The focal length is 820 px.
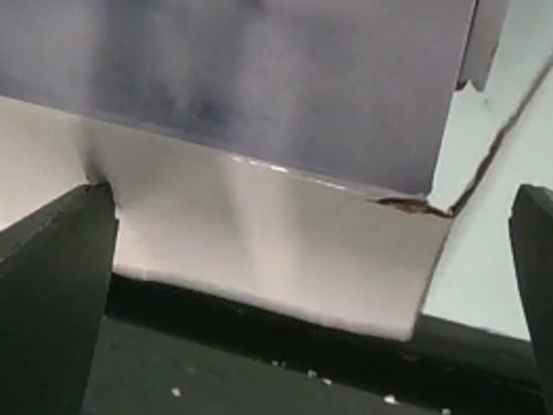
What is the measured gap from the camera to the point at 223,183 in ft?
0.505

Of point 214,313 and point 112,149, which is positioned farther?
point 214,313

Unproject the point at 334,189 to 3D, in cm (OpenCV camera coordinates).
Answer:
(0.9, -0.3, 14.5)

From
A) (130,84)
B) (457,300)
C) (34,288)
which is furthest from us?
(457,300)

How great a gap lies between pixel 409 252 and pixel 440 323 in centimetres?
16.5

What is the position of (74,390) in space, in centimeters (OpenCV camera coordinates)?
(-3.2, 2.8, 14.1)

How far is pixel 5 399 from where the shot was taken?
0.110m

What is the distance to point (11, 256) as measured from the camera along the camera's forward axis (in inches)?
4.61

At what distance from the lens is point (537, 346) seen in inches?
5.73

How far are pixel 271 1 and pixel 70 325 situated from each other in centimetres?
5.9

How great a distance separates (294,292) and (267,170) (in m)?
0.042

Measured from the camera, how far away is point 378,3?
12.8cm

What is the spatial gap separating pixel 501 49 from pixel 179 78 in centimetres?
13.7

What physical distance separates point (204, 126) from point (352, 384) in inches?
8.31

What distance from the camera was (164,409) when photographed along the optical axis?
37.3 centimetres

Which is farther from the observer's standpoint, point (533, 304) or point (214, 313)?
point (214, 313)

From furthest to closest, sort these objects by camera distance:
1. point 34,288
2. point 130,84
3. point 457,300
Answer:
point 457,300, point 130,84, point 34,288

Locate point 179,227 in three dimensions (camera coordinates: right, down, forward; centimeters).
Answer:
(-1.9, 0.3, 17.2)

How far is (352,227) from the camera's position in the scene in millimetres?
154

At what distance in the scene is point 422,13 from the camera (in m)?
0.127

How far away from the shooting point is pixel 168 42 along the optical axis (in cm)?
14.0

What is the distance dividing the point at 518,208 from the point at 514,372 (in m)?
0.174
